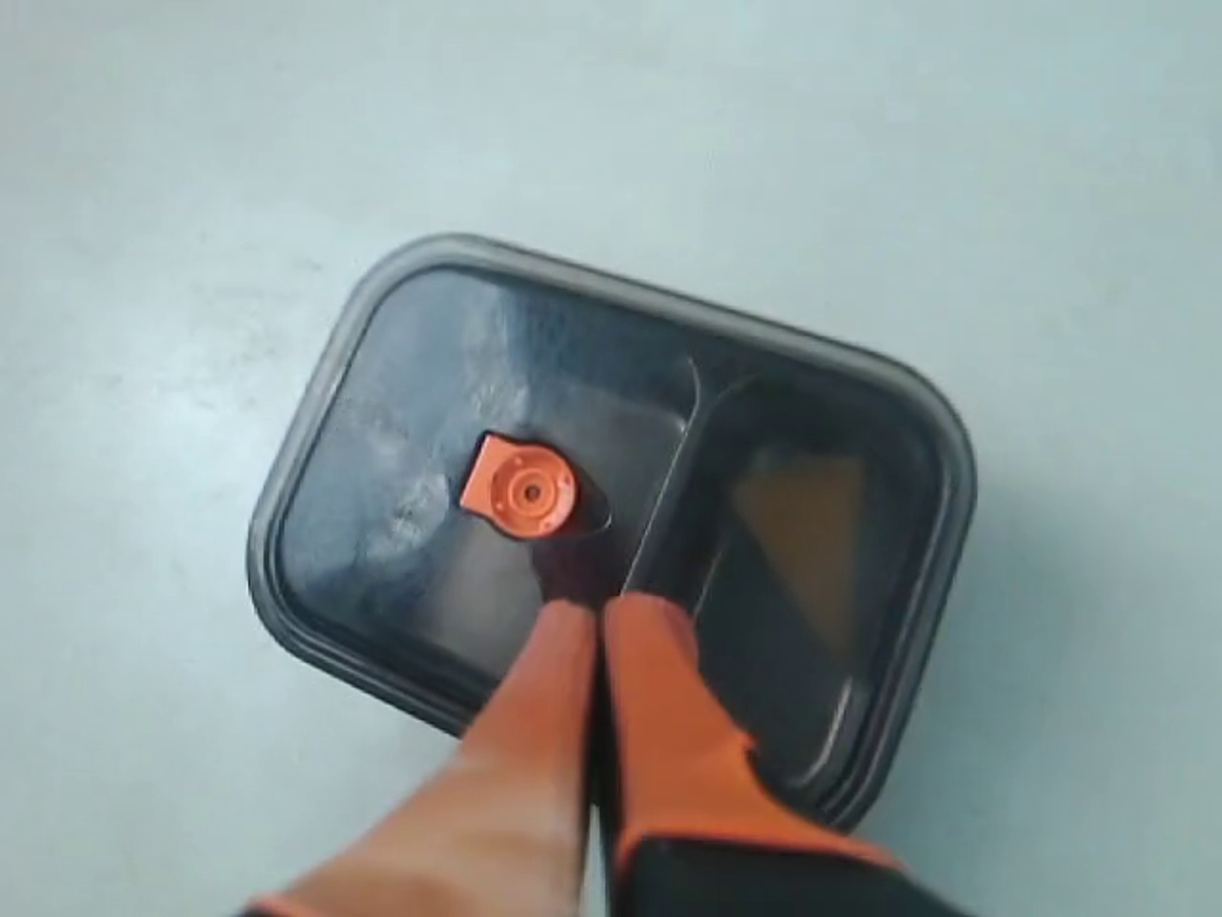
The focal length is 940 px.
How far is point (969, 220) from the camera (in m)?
0.38
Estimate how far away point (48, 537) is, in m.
0.44
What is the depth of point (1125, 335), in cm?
35.3
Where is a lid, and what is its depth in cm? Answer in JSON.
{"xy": [403, 461], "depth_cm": 38.1}
